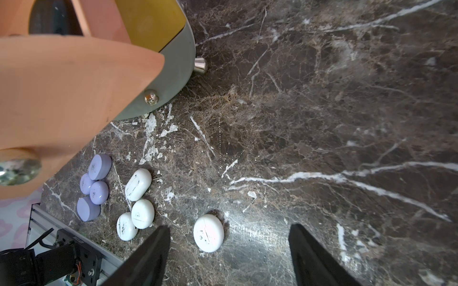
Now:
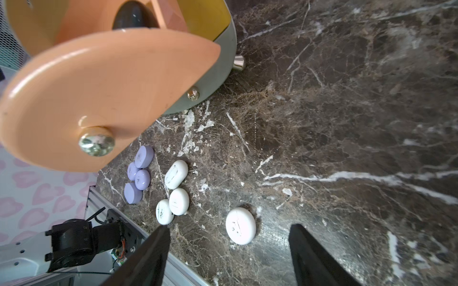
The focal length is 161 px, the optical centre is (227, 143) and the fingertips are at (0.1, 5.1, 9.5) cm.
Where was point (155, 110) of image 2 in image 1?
[92, 126]
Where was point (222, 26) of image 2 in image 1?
[177, 27]
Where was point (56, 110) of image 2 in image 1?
out of view
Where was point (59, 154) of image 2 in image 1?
out of view
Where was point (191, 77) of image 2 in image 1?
[133, 90]
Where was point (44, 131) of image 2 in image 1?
out of view
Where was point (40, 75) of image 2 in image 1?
out of view
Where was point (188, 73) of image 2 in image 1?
[127, 86]
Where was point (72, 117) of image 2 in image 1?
out of view
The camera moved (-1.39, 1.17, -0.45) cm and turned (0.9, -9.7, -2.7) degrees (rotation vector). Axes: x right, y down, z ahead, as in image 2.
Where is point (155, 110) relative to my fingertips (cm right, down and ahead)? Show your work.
In image 1: (92, 126)
Lens distortion: small
With the camera's turn undone = (92, 126) rotated by (-0.9, 9.7, 2.7) degrees = (134, 125)
Shift in x = 134 - 155 = -21 px
Pixels from centre = 134 - 227 = -93 px
Depth = (focal length · move right - pixels from centre · move ahead) / shift = (161 · (-1.39) - (-93) · (-0.45)) / (-21) = (-223.79 - 41.85) / (-21) = -265.64 / (-21) = 12.6 cm
Right of the camera ≈ -5.6 cm
Down from the camera ≈ -2.4 cm
From the fingertips = (right, down, depth) - fingertips = (-5.6, -2.4, 12.6) - (0.1, 5.1, 9.5) = (-5.7, -7.5, 3.1) cm
Would closing now pinch that exact spot? no
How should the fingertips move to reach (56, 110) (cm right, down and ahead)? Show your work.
In image 1: out of view, so can't triangulate
Depth ≈ 9.6 cm
Right of the camera = (x - centre x) · depth / focal length = (56 - 227) · 9.6 / 161 = -10.2 cm
Down from the camera = (y - centre y) · depth / focal length = (110 - 143) · 9.6 / 161 = -2.0 cm
From the fingertips = (right, down, depth) - fingertips = (-10.2, -2.0, 9.6) - (0.1, 5.1, 9.5) = (-10.3, -7.1, 0.1) cm
Would closing now pinch that exact spot? no
